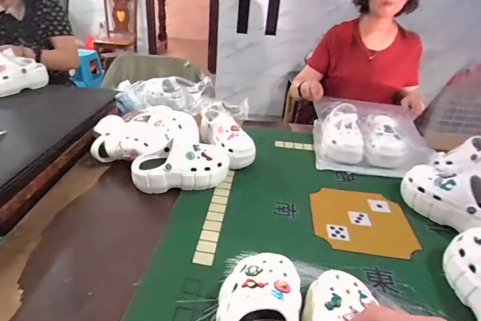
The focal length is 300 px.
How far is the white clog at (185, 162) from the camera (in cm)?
79.3
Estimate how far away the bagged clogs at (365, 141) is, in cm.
100.0
